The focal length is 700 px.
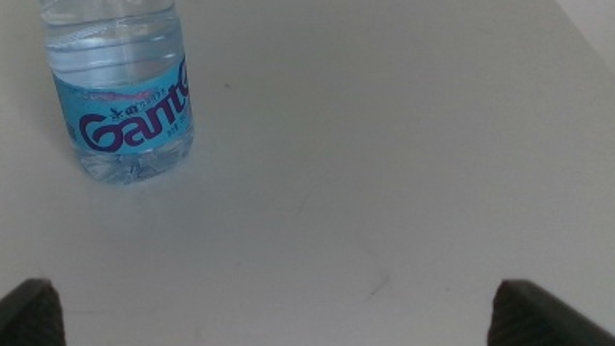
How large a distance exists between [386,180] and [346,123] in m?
0.055

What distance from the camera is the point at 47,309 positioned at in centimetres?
10.6

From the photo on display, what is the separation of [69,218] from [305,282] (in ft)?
0.402

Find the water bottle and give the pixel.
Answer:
(115,30)

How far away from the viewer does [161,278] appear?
0.306 metres

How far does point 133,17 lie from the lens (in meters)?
0.309

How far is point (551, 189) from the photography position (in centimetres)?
35.7

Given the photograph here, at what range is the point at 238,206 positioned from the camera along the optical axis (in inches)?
13.61

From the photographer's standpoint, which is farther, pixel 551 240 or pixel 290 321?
pixel 551 240

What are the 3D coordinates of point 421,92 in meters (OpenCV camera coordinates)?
(0.068, -0.048, 0.431)

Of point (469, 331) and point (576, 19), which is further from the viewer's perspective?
point (576, 19)

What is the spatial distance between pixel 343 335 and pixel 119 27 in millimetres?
164

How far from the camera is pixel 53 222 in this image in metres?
0.335

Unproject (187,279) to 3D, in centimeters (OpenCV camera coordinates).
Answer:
(-5.2, 4.7, 30.5)

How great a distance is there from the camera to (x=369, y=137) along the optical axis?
0.393 metres

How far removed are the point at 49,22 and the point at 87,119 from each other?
0.047m

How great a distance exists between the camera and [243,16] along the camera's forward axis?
52.1 centimetres
